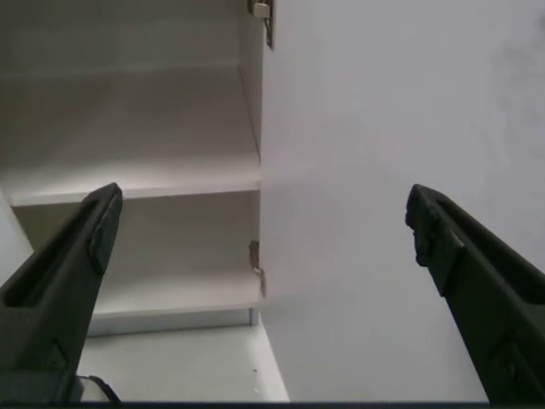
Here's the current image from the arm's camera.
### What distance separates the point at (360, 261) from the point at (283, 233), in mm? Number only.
192

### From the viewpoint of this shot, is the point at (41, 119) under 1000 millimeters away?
Yes

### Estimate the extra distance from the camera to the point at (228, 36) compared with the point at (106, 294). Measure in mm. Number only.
147

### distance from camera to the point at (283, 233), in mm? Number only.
463

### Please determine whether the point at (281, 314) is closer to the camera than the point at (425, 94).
No

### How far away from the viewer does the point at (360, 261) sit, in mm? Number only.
279

